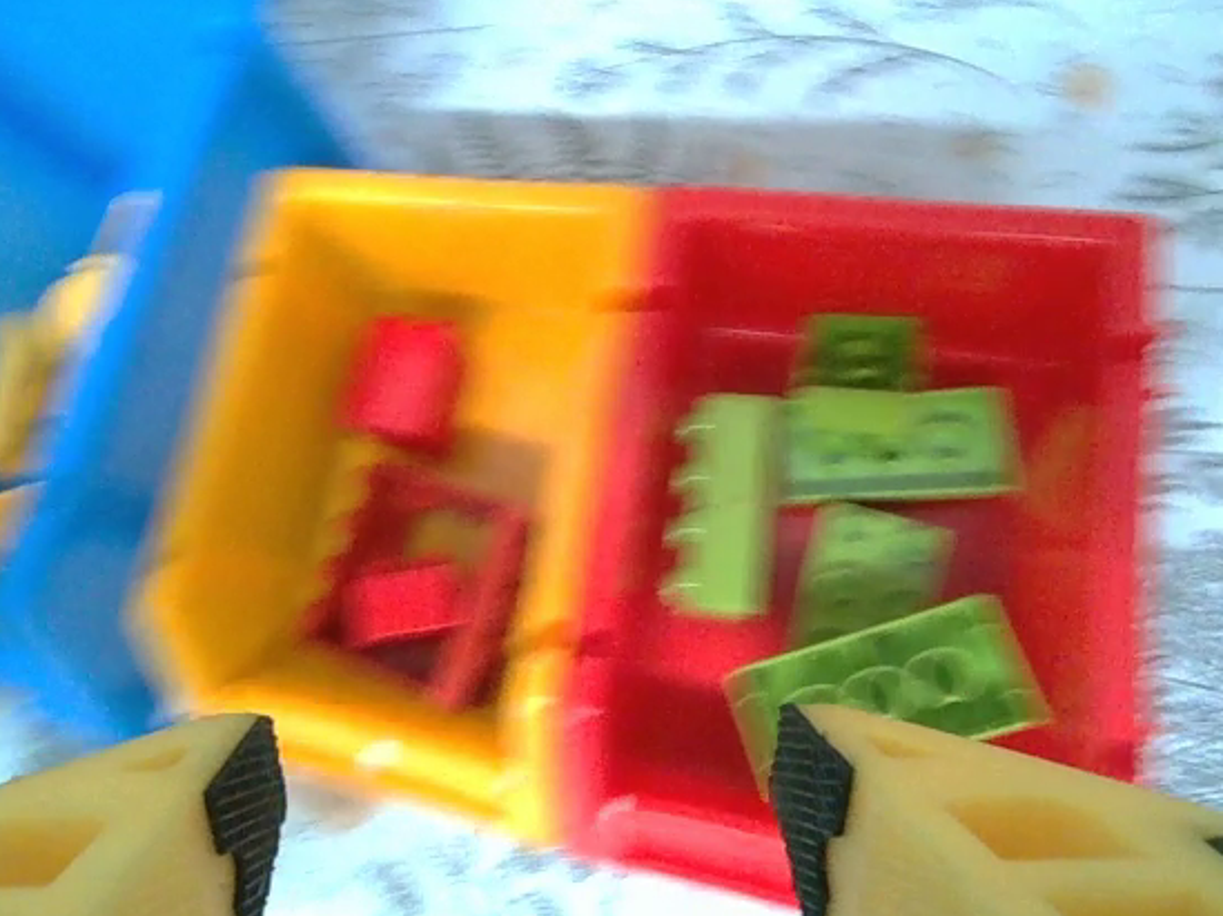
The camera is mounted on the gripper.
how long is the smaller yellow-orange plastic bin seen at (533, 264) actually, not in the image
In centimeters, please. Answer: 17.8 centimeters.
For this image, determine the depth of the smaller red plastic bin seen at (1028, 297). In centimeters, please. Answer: 23.0 centimeters.
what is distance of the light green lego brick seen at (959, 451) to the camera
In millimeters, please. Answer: 250 millimeters.
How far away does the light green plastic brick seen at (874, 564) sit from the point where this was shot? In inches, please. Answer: 9.7 inches.
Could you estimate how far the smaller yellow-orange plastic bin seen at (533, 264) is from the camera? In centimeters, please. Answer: 27.5 centimeters.
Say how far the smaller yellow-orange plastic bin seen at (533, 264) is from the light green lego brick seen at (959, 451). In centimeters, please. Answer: 13.8 centimeters.
